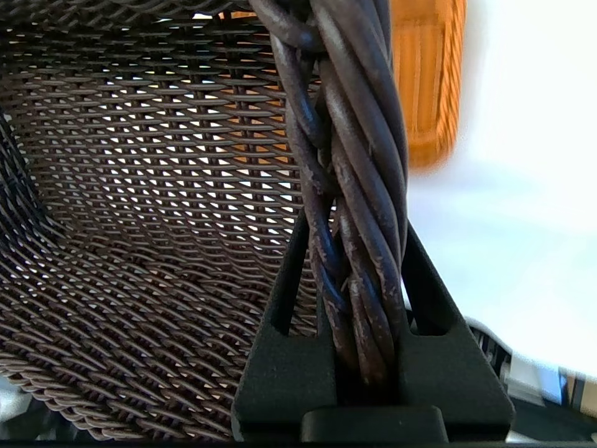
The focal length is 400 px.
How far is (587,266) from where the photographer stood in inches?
15.50

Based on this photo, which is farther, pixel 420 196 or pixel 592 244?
pixel 420 196

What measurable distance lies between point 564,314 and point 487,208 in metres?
0.135

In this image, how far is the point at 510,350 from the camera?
1.452 feet

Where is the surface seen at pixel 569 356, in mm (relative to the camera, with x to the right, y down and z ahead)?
(285, 139, 409)

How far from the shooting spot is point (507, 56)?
0.420 meters

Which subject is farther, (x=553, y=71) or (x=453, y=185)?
(x=453, y=185)

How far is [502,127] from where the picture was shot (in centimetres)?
42.9

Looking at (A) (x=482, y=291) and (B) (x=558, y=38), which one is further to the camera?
(A) (x=482, y=291)

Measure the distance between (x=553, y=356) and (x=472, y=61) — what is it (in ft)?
1.090

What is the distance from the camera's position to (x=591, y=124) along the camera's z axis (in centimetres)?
38.3

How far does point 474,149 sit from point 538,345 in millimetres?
226

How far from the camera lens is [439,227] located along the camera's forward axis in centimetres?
47.8

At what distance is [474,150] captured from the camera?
44.7cm

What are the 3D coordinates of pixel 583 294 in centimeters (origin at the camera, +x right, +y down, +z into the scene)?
(29.0, 7.2, 39.8)

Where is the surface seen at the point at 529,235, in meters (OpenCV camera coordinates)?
(0.248, 0.012, 0.422)

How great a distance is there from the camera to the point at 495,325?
0.450m

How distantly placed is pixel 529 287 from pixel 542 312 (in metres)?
0.029

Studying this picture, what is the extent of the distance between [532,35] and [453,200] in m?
0.187

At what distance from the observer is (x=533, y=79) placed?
0.408 meters

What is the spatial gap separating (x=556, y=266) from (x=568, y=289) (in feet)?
0.083
